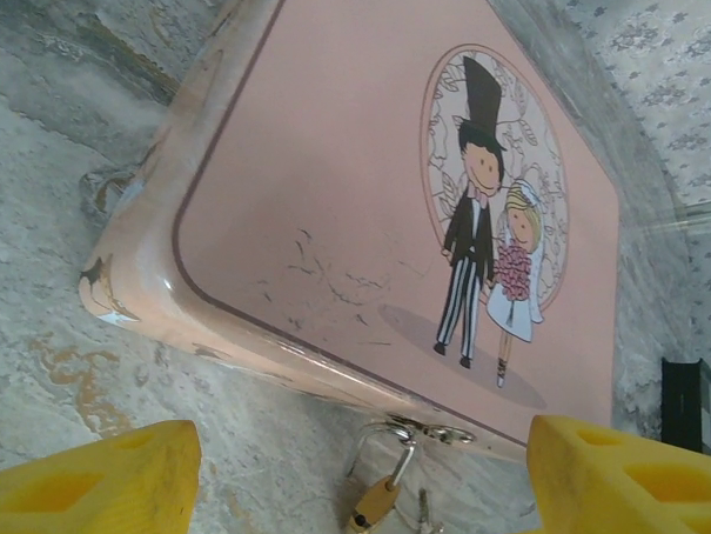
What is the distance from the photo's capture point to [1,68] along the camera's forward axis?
0.151 metres

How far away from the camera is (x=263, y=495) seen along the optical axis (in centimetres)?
19.5

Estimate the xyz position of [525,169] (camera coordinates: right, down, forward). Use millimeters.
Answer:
(77, -44, 208)

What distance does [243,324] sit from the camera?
106mm

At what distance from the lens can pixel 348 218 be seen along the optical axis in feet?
0.434

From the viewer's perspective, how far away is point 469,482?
0.290 meters

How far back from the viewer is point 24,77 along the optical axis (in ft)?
0.507

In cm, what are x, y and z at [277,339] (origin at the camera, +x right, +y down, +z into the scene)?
(-1.9, 1.7, 11.2)

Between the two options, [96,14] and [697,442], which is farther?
[697,442]

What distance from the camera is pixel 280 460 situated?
0.202 m

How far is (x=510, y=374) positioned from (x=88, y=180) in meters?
0.173

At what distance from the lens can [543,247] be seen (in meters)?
0.211

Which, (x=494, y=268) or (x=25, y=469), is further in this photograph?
(x=494, y=268)

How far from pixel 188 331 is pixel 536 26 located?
1.545ft

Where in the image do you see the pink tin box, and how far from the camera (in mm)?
(361, 164), 138 mm

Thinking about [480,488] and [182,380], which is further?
[480,488]

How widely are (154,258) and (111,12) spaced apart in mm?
136

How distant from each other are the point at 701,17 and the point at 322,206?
62.4 centimetres
